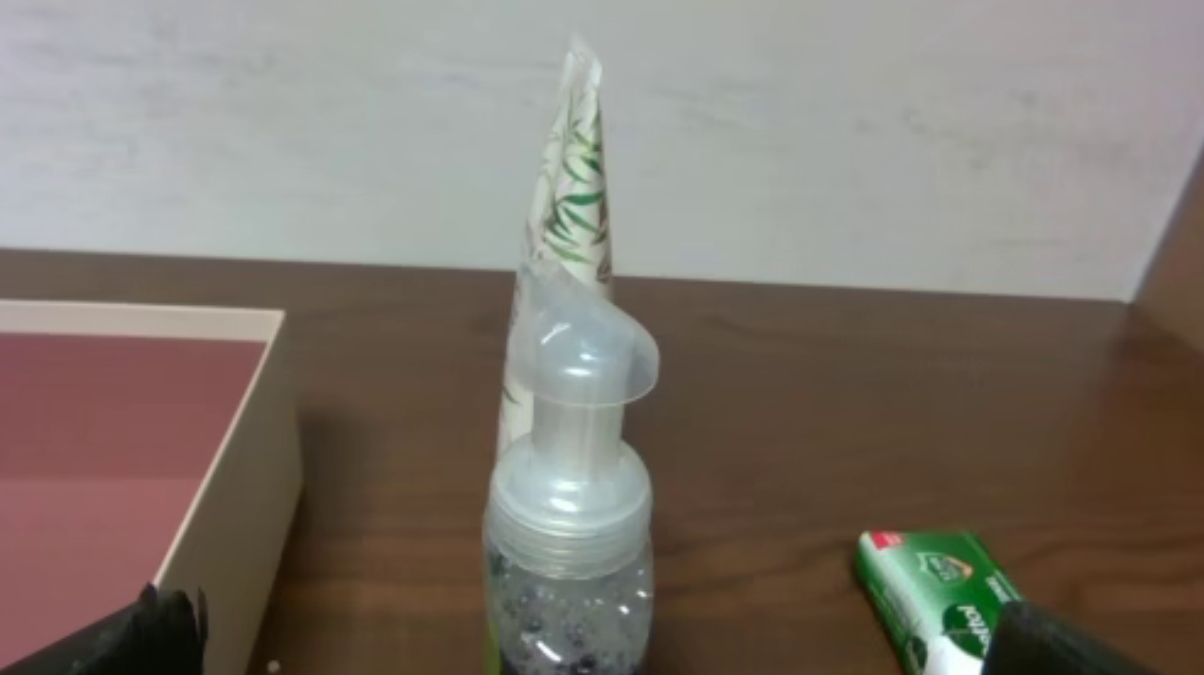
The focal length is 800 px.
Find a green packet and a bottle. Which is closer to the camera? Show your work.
Green packet: pixel (931, 578), depth ≈ 32.1 cm
Bottle: pixel (566, 524), depth ≈ 18.4 cm
Comparison: 18.4 < 32.1
Closer: bottle
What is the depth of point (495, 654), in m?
0.202
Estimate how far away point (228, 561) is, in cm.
25.8
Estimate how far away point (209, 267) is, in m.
0.577
